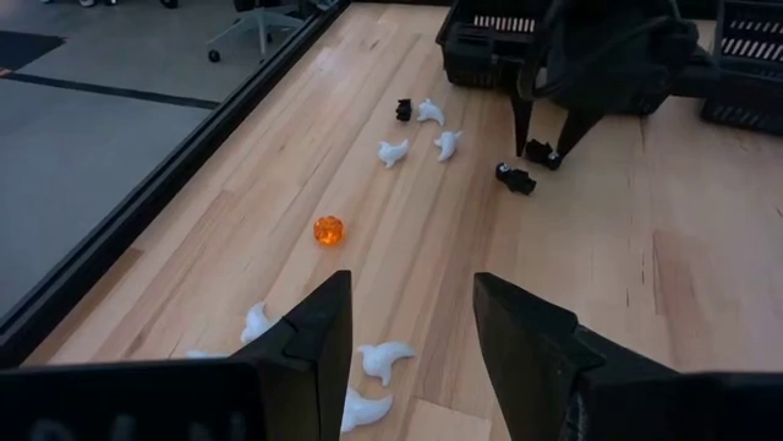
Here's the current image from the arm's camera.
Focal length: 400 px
If the gripper must avoid moving toward the orange ball seen at (327, 227), should it shift left or right in the camera image?

right

If a loop walks image rows from top to bottom, which of the orange ball seen at (327, 227) or the white ghost seen at (382, 354) does it hit last?

the white ghost

